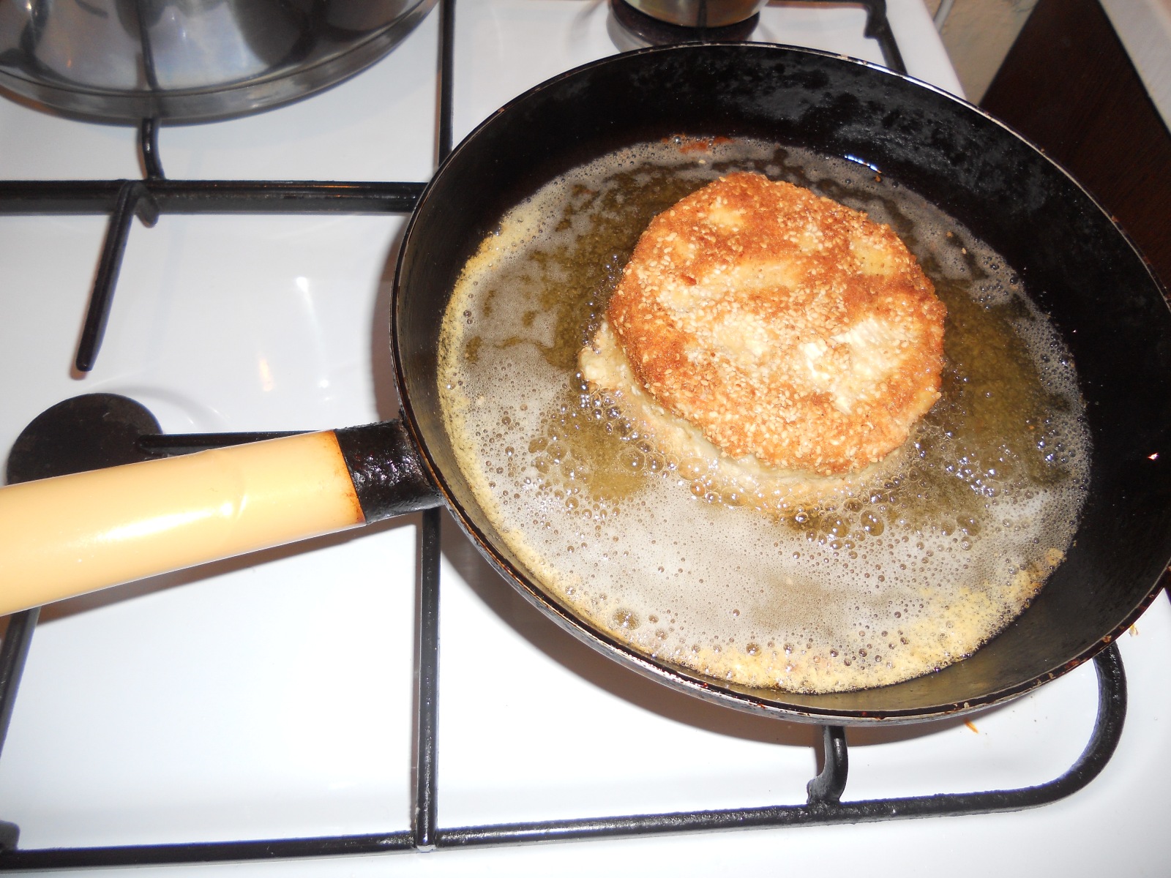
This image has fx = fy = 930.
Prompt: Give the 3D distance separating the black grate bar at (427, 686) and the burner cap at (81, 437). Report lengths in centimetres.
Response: 15.2

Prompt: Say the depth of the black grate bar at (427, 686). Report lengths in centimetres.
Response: 28.9

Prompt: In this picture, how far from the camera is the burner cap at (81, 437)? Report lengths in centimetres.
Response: 32.4

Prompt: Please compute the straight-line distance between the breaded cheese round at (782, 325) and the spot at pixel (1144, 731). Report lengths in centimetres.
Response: 18.5

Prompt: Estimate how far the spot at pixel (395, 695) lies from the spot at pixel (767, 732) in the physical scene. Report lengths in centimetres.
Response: 12.4

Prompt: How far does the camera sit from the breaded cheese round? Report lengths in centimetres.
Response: 31.9

